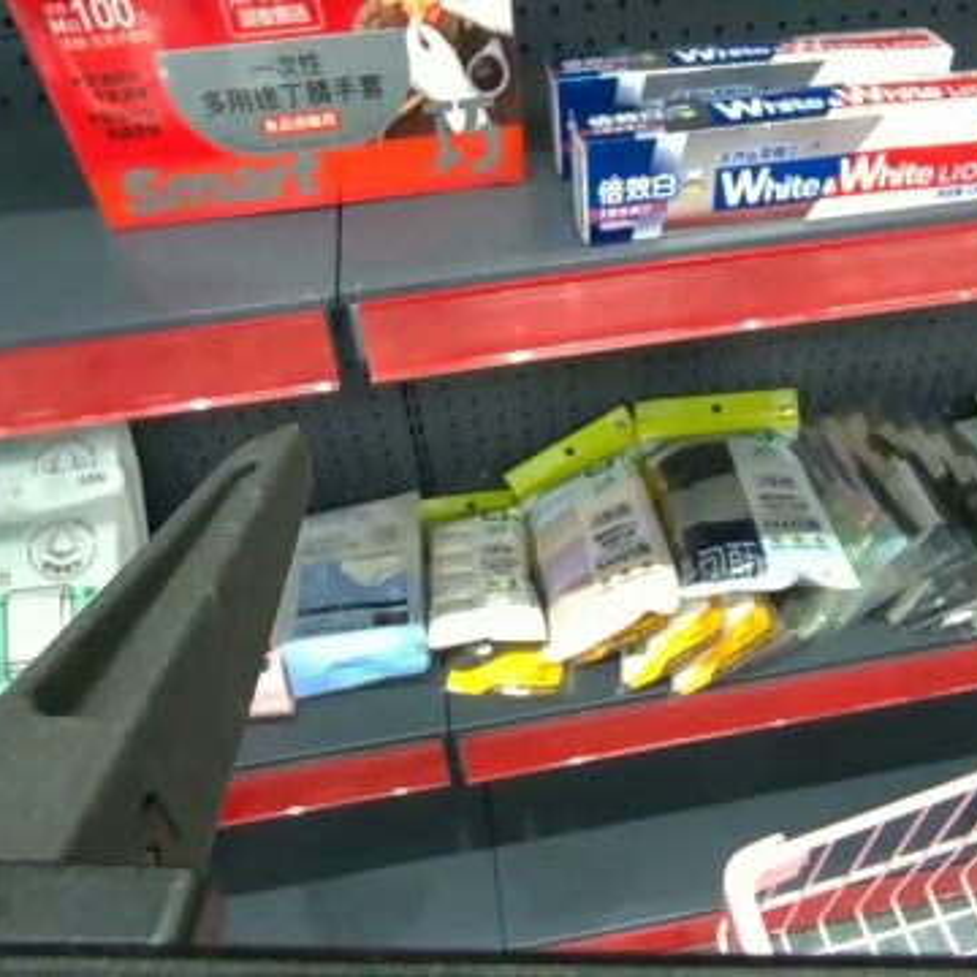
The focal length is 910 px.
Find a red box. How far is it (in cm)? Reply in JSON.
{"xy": [245, 107], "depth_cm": 47.1}
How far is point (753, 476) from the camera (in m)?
0.785
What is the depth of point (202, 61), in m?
0.454
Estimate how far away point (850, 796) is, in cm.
107.0
